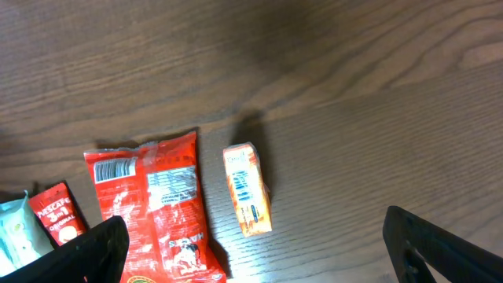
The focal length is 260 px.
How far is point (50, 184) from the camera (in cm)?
26.7
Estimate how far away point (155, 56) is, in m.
0.262
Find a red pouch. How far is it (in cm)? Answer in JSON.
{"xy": [51, 204], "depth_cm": 25.7}
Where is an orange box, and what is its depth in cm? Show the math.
Location: (245, 183)
Opposite edges: (236, 145), (259, 234)
Span in the image = sqrt((259 - 236)^2 + (234 - 145)^2) = 92 px
Physical span ≈ 7.6 cm
Distance from the camera = focal length * physical span / span in the image = 260 * 7.6 / 92 = 21.5 cm
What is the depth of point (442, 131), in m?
0.253
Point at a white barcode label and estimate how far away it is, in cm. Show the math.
Location: (112, 169)
Opposite edges: (94, 173), (134, 164)
Span in the image = sqrt((134 - 94)^2 + (173 - 164)^2) = 41 px
Physical span ≈ 3.9 cm
Distance from the camera = focal length * physical span / span in the image = 260 * 3.9 / 41 = 24.7 cm
